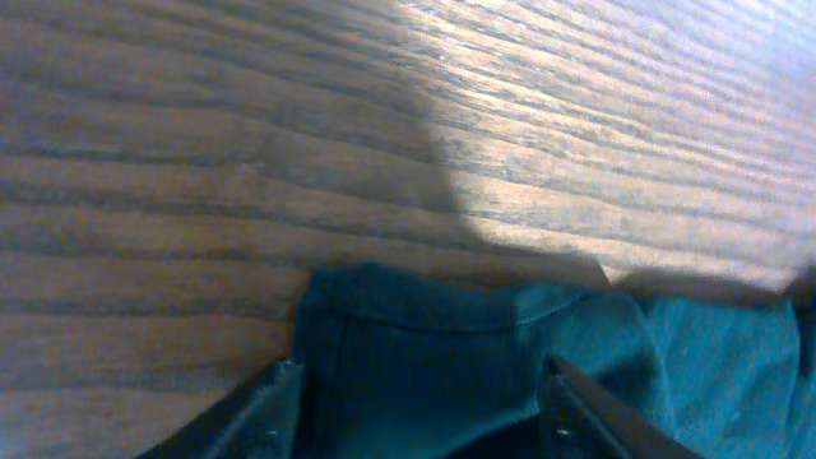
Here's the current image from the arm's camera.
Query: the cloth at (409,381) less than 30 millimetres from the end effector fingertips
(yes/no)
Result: yes
